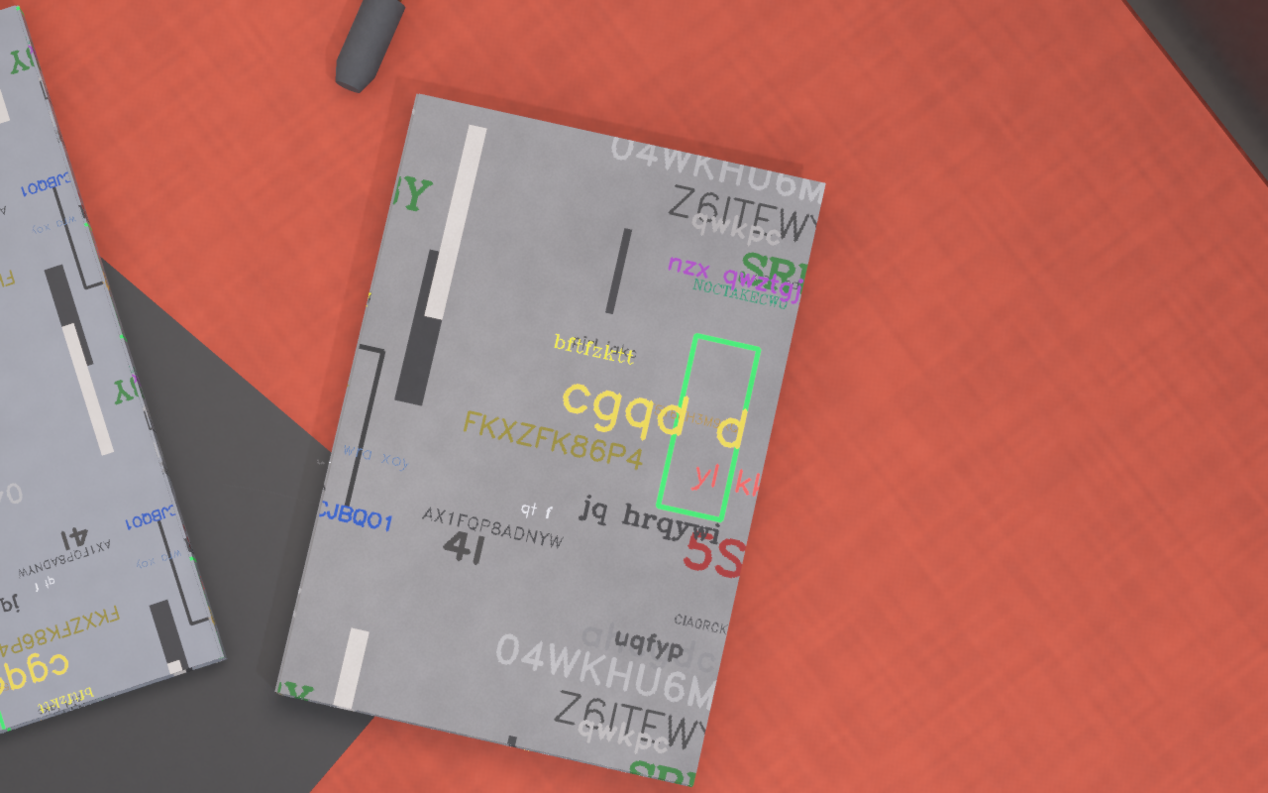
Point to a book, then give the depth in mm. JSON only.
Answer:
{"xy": [552, 440], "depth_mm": 1224}

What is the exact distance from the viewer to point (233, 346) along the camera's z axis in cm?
124.7

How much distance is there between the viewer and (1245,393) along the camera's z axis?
124.7 cm

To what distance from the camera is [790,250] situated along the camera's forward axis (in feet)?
4.049

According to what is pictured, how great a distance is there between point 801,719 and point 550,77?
242mm

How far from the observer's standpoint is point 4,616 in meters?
1.220

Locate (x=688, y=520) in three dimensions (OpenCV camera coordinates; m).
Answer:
(0.019, 0.043, 1.221)

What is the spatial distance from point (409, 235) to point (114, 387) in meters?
0.115

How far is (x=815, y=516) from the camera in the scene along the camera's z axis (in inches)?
48.80

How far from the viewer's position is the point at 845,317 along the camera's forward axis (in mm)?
1250

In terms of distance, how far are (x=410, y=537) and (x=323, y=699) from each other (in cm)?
6.2

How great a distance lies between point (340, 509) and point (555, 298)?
0.103m

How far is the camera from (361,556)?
47.96 inches

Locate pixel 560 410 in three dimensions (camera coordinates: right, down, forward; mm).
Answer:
(-25, 5, 1226)

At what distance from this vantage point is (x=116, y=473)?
1.227 meters
